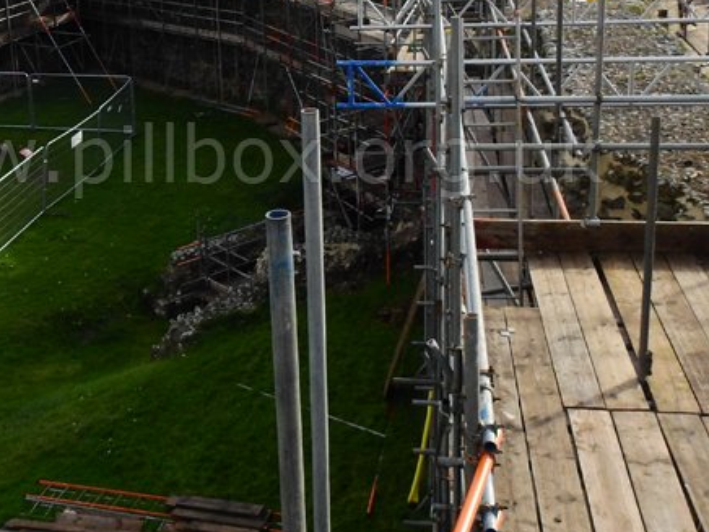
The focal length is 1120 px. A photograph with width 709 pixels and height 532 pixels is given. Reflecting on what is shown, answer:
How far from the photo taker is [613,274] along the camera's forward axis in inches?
289

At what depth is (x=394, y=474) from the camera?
11.0 metres

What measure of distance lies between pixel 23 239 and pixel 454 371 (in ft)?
41.9

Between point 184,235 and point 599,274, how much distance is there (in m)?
11.2

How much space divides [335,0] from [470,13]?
317 cm

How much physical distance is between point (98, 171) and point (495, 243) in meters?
14.2

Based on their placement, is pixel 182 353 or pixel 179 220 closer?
pixel 182 353

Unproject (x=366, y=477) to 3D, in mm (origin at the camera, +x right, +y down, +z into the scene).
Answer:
(92, 2017, 11096)

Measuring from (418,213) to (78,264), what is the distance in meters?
5.29

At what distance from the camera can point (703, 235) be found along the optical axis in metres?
7.49

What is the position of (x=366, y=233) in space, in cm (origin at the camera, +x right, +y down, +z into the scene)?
(16, -47, 1618)

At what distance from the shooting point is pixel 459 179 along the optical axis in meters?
6.77

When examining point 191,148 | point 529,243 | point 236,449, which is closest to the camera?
point 529,243

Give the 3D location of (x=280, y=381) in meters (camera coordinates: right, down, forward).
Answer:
(-0.20, 0.31, 3.06)

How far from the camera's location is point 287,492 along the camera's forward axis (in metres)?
3.26

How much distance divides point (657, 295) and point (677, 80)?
284 inches

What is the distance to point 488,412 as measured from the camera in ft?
15.8

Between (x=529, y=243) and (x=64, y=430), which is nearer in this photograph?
(x=529, y=243)

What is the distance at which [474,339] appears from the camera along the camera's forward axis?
500 centimetres

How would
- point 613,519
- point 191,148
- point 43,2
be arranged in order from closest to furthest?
point 613,519, point 191,148, point 43,2

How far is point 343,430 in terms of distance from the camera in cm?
1183

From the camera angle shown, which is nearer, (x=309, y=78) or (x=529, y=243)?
(x=529, y=243)

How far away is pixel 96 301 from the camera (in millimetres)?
15975
